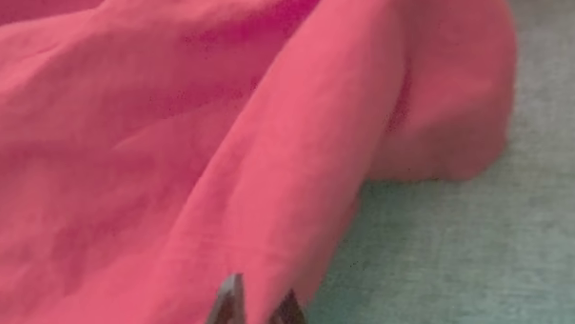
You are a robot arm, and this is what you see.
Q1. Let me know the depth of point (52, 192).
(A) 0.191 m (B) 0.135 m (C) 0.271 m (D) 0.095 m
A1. B

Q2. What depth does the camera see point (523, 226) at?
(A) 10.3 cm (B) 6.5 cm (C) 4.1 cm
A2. A

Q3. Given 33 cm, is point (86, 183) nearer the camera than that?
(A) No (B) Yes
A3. B

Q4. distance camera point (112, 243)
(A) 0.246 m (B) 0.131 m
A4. B

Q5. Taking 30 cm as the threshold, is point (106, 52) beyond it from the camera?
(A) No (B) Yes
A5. A

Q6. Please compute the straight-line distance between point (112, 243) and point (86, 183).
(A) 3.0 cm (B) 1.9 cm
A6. B

